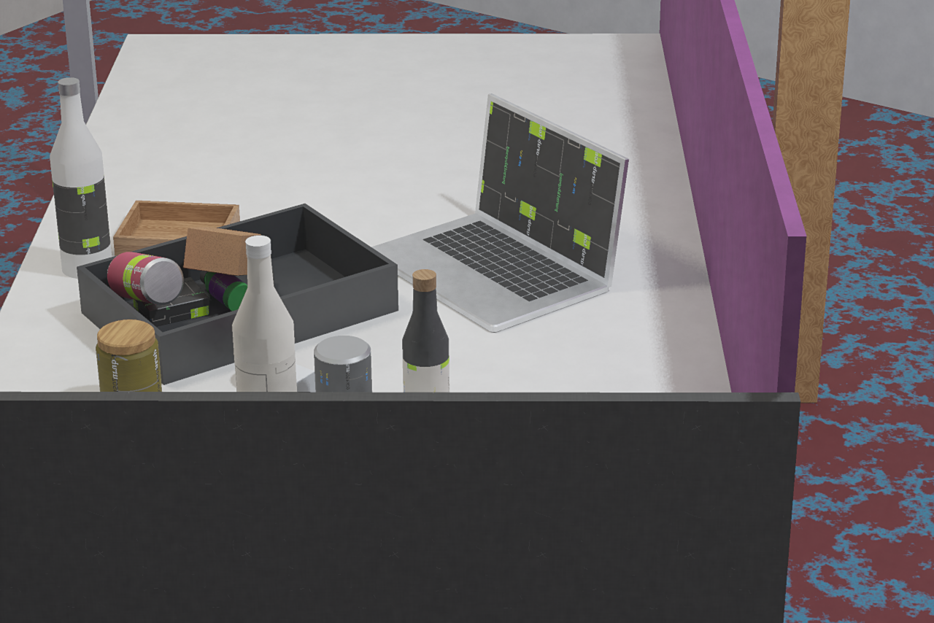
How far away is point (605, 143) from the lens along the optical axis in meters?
3.566

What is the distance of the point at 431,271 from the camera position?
2612mm

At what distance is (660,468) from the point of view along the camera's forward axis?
2340 millimetres

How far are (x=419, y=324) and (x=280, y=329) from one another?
0.180 metres

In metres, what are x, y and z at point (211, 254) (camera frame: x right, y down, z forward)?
(-0.364, -0.082, 2.964)

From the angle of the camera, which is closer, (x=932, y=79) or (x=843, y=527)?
(x=843, y=527)

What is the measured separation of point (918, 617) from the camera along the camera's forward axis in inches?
142.18

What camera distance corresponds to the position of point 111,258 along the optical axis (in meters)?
3.007

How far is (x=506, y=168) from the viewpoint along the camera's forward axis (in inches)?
126.26

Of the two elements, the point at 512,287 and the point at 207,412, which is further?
the point at 512,287

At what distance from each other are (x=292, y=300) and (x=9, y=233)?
229.6cm

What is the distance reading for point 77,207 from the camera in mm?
3063

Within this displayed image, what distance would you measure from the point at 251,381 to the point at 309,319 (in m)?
0.358

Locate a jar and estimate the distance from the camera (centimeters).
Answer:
(128, 357), 271.9 centimeters

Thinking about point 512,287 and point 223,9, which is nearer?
point 512,287

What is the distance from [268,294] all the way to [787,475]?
2.204 feet

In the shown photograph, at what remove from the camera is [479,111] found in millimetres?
3699

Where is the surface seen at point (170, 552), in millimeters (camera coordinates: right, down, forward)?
(-342, 278, 2401)
